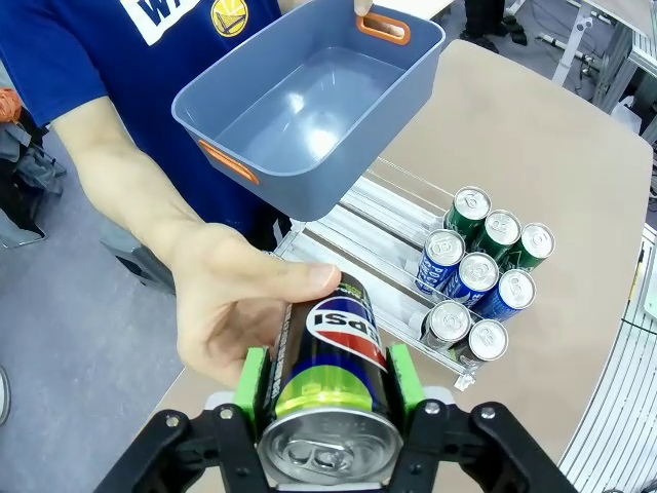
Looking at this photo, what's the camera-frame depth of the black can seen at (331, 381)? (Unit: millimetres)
about 110 mm
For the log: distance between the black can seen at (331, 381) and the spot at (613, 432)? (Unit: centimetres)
about 81.2 cm
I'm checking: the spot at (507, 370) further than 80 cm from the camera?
no
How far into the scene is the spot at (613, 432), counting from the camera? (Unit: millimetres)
about 540 mm
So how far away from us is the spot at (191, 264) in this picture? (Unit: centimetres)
about 19.9 cm
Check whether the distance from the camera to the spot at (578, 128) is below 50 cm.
no
